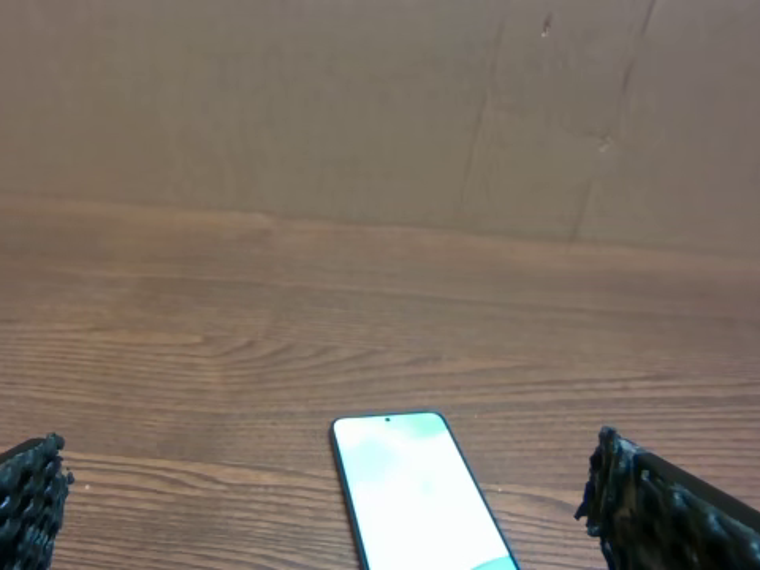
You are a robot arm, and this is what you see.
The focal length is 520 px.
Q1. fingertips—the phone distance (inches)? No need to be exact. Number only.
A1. 8

